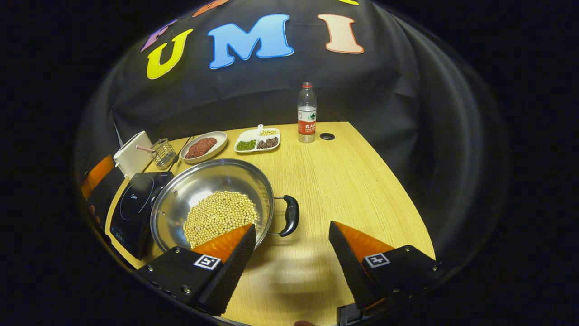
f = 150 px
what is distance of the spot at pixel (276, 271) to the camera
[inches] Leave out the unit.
7.2
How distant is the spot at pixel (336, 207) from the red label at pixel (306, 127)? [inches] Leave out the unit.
11.7
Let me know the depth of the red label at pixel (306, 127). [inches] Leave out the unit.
17.8
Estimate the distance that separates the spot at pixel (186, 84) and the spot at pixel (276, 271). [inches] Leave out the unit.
31.6
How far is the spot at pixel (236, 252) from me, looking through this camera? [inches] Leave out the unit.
3.4
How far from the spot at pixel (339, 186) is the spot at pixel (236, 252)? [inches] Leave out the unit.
11.3
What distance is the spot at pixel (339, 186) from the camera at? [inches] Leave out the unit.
12.8
